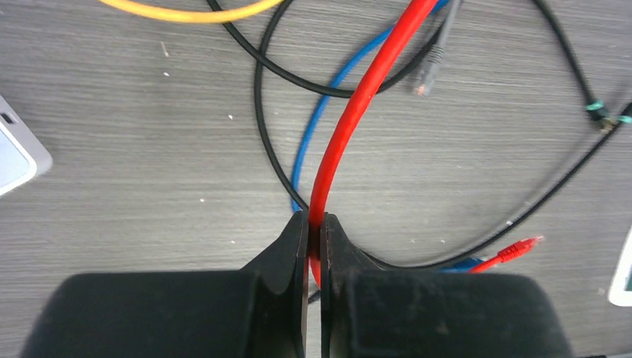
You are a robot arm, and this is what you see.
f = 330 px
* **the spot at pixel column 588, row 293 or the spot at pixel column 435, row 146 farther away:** The spot at pixel column 588, row 293.
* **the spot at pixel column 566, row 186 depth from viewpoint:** 14 inches.
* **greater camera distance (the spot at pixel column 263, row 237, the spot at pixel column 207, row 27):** The spot at pixel column 263, row 237.
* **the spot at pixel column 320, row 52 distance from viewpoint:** 11 inches.
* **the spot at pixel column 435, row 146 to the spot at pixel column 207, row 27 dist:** 9 inches.
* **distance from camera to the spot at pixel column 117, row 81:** 10 inches.
